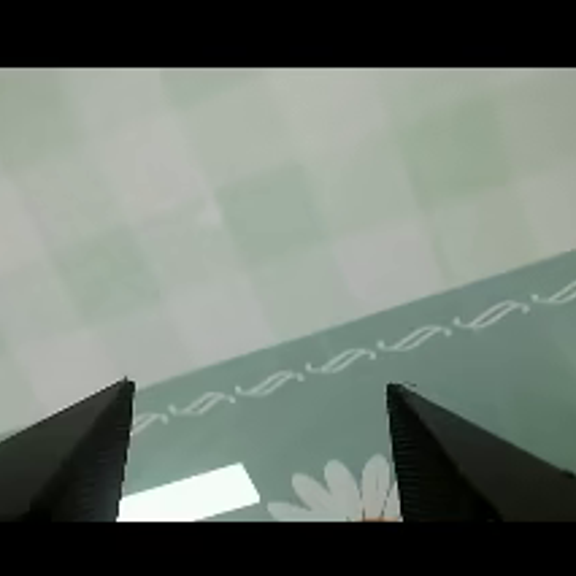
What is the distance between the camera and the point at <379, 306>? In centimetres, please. 29.3
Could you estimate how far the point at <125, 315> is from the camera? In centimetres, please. 29.8
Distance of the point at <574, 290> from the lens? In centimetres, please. 28.8
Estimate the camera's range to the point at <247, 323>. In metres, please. 0.298
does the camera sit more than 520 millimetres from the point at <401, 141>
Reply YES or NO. NO.
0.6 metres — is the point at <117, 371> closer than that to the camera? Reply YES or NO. YES.
